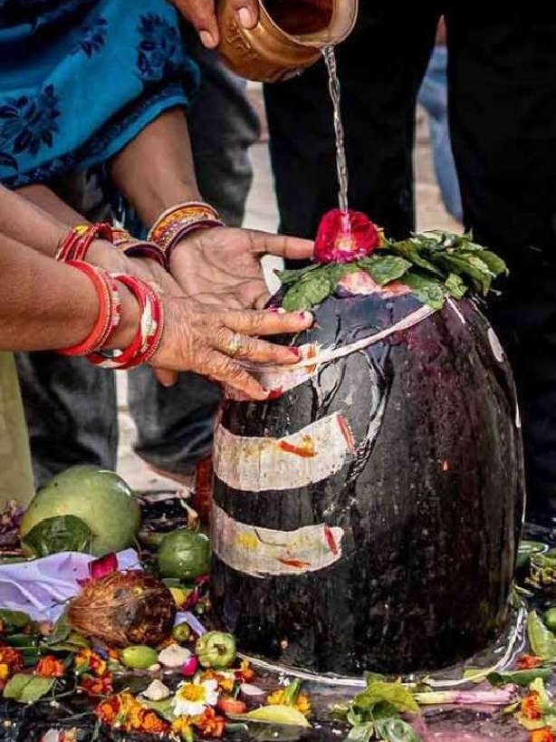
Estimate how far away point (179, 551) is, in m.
2.293
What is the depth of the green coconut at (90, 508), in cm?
231.4
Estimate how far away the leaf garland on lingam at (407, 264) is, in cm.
206.6
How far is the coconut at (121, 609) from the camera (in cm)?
203.5
